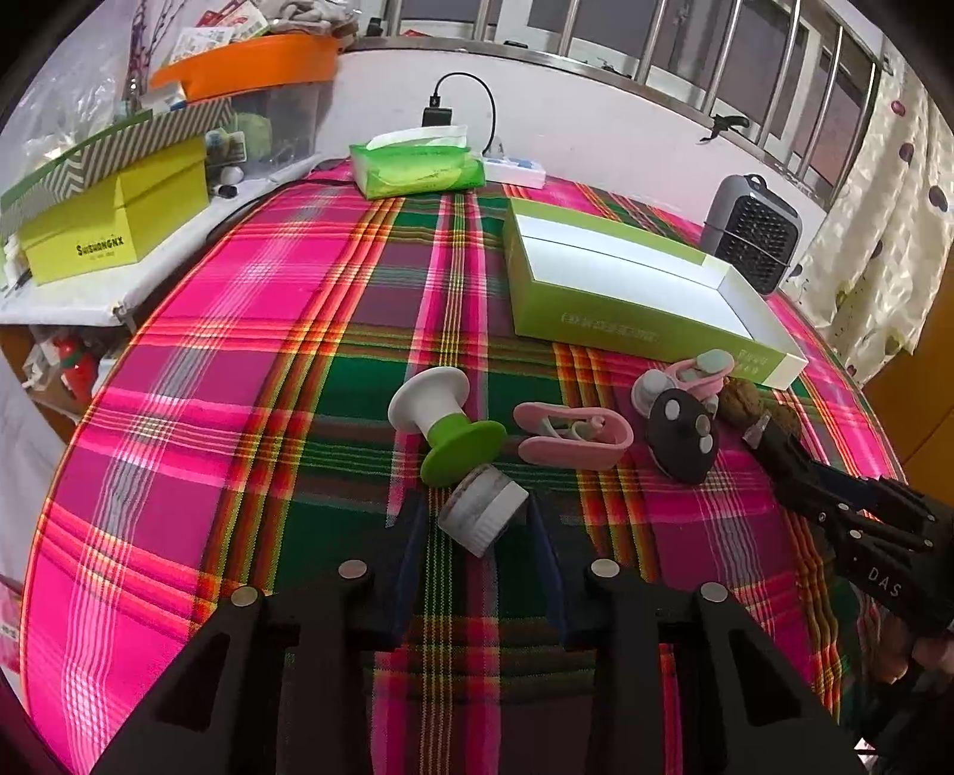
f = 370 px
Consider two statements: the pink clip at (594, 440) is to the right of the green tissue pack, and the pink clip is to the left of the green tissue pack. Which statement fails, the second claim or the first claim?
the second claim

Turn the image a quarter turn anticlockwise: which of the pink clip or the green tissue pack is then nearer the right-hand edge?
the pink clip

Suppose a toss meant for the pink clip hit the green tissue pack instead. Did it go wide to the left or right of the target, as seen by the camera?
left

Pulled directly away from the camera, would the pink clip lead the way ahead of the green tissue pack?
no

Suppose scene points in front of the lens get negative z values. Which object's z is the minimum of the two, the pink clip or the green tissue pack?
the green tissue pack

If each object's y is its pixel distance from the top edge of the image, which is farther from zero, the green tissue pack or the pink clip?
the pink clip

